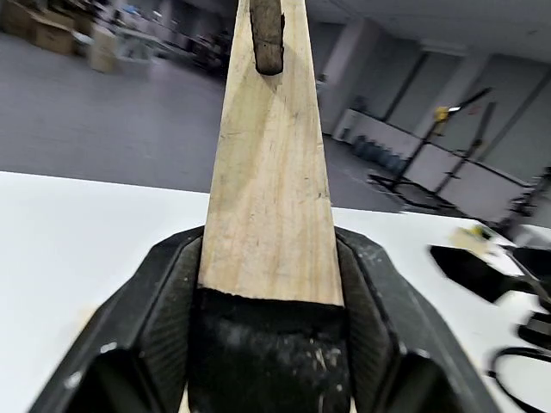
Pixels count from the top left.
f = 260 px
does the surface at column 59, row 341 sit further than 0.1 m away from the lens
yes
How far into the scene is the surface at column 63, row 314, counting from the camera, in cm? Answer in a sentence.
From where the picture was taken, the surface at column 63, row 314 is about 22.9 cm away.
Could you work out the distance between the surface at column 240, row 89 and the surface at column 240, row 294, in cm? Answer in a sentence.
The surface at column 240, row 294 lies at a distance from the surface at column 240, row 89 of about 8.2 cm.
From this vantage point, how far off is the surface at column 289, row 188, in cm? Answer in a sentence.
Seen from the camera, the surface at column 289, row 188 lies at a depth of 8.8 cm.
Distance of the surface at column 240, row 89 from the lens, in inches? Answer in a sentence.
The surface at column 240, row 89 is at a depth of 4.2 in.
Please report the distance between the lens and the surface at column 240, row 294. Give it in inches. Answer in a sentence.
The depth of the surface at column 240, row 294 is 2.8 in.
